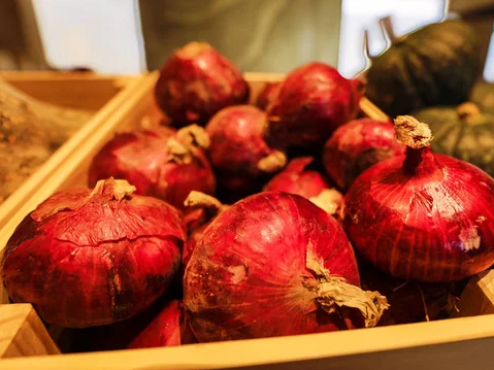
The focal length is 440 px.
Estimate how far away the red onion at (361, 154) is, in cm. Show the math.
Opposite edges: (325, 169), (393, 125)
Actual span: about 5.4 cm
Span in pixels = sqrt((393 - 325)^2 + (169 - 125)^2) = 81 px
Distance = focal length * actual span / span in pixels = 440 * 5.4 / 81 = 29.3 cm
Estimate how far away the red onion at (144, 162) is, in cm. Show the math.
Opposite edges: (87, 176), (213, 171)
Actual span: about 8.6 cm
Span in pixels = sqrt((213 - 87)^2 + (176 - 171)^2) = 126 px
Distance = focal length * actual span / span in pixels = 440 * 8.6 / 126 = 30.0 cm
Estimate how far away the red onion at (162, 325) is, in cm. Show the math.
Opposite edges: (127, 347), (193, 335)
Actual span: about 3.7 cm
Span in pixels = sqrt((193 - 127)^2 + (347 - 335)^2) = 67 px
Distance = focal length * actual span / span in pixels = 440 * 3.7 / 67 = 24.3 cm
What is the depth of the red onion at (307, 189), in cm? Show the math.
Opposite edges: (264, 185), (339, 212)
Actual span: about 5.6 cm
Span in pixels = sqrt((339 - 264)^2 + (212 - 185)^2) = 80 px
Distance = focal length * actual span / span in pixels = 440 * 5.6 / 80 = 30.8 cm
